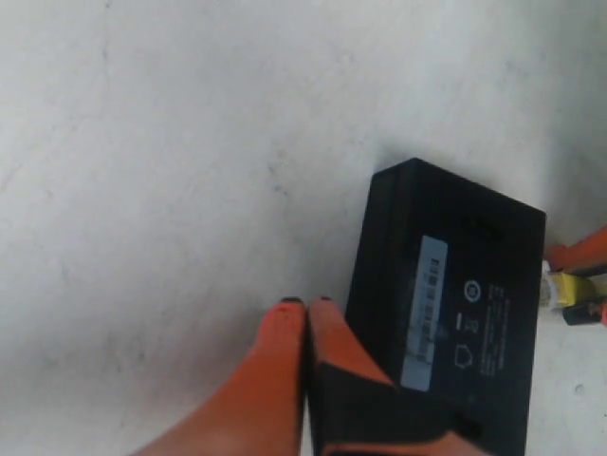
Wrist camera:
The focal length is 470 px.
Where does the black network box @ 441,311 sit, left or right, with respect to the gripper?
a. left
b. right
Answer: b. right
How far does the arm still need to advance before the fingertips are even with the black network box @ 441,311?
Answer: 0.7 cm.
